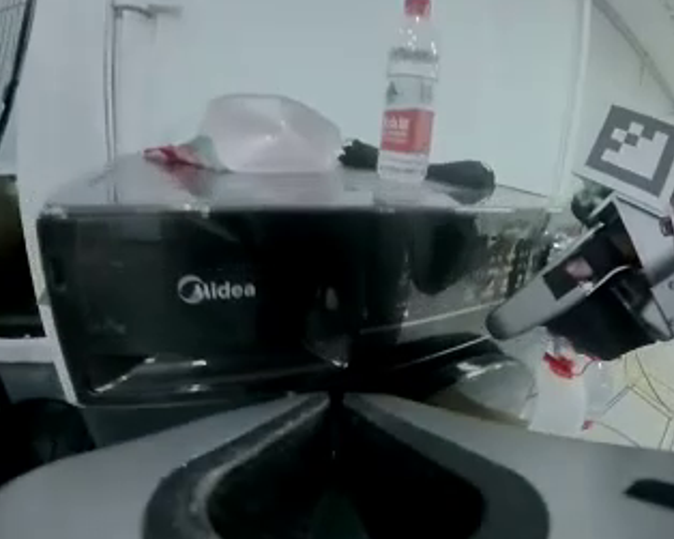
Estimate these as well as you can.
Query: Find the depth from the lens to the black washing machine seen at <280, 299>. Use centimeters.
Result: About 21.1 cm.
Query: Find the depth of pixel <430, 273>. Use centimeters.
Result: About 25.5 cm.
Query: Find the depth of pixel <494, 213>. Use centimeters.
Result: About 27.0 cm.
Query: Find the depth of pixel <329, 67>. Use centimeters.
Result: About 86.2 cm.
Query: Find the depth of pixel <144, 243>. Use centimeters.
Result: About 16.9 cm.
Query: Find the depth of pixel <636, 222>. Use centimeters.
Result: About 15.3 cm.
